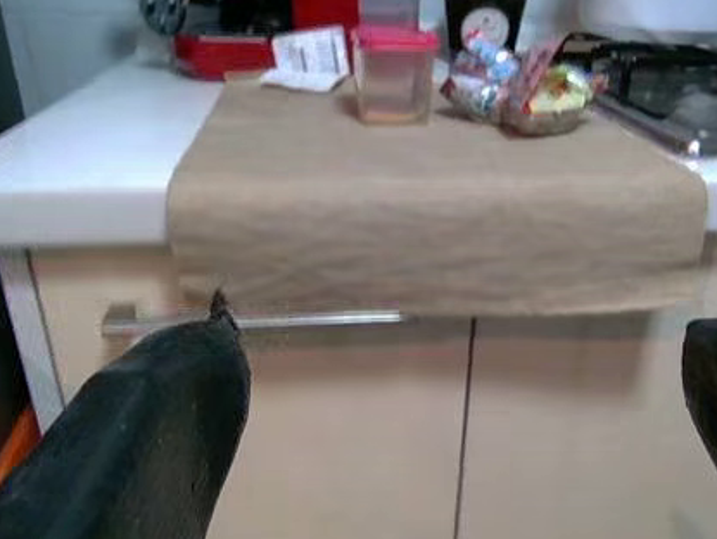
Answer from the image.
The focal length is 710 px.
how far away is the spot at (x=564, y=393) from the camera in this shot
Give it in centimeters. 51.1cm
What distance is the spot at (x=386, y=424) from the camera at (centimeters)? 51.4cm
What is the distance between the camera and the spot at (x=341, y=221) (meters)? 0.410m
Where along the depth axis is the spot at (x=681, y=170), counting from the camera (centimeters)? 43.6cm
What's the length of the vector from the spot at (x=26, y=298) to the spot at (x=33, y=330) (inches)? 1.0in
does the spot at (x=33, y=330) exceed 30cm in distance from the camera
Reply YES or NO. YES
